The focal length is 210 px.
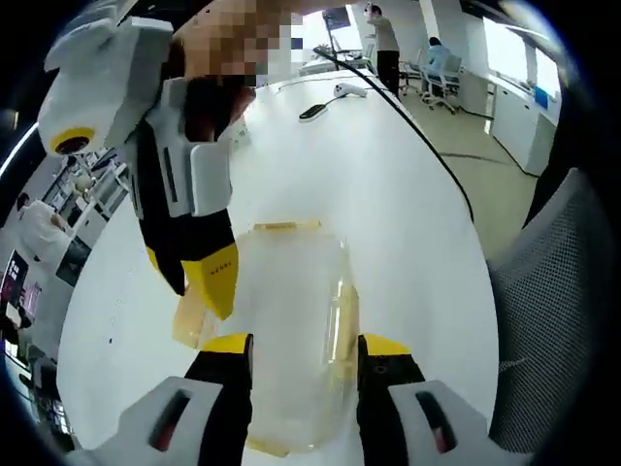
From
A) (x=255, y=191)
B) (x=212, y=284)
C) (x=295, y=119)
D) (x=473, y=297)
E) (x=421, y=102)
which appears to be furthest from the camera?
(x=421, y=102)

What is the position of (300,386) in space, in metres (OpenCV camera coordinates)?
(-0.006, 0.136, 0.156)

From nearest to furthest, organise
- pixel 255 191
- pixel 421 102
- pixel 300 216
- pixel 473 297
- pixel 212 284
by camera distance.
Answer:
pixel 212 284
pixel 473 297
pixel 300 216
pixel 255 191
pixel 421 102

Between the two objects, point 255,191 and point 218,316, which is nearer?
point 218,316

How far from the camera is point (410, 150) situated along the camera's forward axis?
1.065 ft

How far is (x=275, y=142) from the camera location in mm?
460

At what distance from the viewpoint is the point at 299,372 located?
0.165m

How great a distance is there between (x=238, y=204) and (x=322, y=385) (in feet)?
0.988

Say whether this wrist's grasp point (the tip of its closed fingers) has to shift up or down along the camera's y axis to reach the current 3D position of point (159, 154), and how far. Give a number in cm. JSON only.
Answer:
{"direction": "up", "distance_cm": 9.2}

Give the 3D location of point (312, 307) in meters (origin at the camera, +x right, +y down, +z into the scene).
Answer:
(0.006, 0.068, 0.203)

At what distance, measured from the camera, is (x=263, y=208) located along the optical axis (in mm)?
315

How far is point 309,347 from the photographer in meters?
0.179

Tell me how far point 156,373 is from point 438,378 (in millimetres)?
338

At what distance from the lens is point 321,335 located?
7.23 inches

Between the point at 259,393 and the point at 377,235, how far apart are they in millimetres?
219

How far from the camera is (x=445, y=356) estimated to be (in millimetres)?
137

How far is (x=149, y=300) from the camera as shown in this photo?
10.29 inches

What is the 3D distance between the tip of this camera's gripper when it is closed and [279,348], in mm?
86

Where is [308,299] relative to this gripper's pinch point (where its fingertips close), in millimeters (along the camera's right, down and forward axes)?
(4, 11, 85)

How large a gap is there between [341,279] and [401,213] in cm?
12.0

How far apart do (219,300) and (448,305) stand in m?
0.205

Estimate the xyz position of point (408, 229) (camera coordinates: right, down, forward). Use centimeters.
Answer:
(12.3, -1.3, 23.0)

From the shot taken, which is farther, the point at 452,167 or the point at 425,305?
the point at 452,167

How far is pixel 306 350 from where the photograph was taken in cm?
17.8

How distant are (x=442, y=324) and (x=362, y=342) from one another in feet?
0.406

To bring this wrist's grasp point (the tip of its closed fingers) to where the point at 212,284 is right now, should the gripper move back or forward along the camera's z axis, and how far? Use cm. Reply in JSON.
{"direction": "back", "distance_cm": 2.4}

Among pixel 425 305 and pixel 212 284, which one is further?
pixel 425 305
